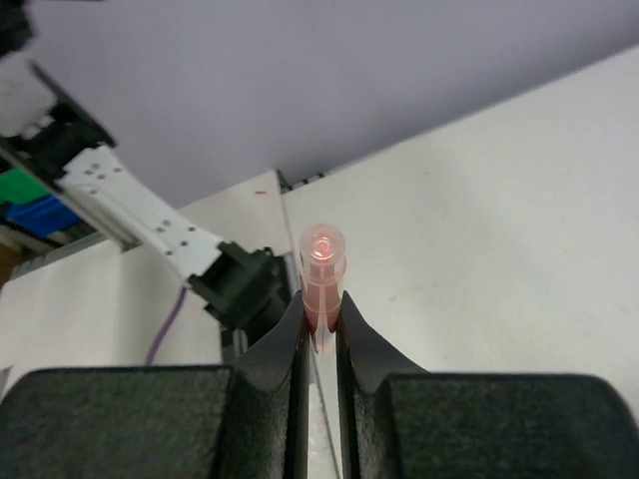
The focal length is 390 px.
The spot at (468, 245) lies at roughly 19.7 in from the camera.
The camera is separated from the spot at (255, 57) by 21.5 in.
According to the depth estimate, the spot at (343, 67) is 23.0 in from the camera.
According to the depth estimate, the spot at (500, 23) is 22.8 in from the camera.
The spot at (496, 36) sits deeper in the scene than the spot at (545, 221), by 4.3 in.
